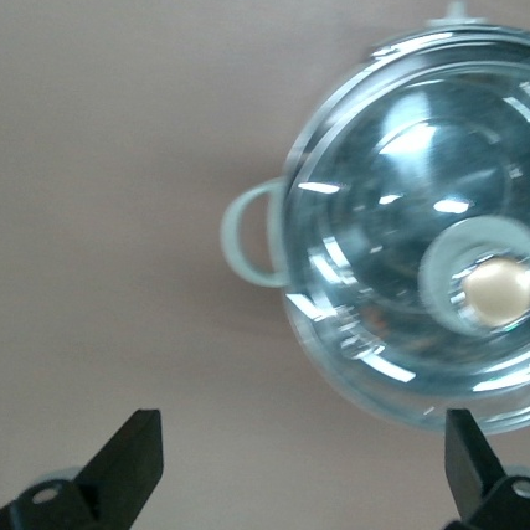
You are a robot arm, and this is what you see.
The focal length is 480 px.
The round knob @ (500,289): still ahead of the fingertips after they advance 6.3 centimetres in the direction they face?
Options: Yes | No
Yes

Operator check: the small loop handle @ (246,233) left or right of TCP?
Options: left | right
left

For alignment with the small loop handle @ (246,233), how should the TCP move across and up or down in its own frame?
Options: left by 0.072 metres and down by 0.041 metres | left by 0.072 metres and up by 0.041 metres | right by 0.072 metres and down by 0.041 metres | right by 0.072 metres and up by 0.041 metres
left by 0.072 metres and up by 0.041 metres

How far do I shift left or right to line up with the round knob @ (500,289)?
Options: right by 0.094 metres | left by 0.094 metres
right by 0.094 metres

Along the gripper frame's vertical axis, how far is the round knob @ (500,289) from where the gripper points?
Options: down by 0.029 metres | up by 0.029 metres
up by 0.029 metres

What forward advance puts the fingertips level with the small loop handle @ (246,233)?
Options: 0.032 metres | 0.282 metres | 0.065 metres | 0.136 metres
0.282 metres

